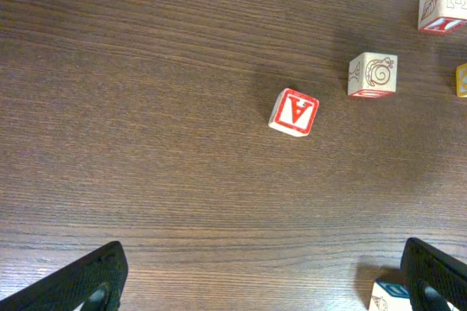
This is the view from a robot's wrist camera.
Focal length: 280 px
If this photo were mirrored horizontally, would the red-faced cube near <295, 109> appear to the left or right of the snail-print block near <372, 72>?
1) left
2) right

2)

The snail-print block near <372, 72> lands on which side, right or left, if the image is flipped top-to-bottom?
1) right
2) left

1)

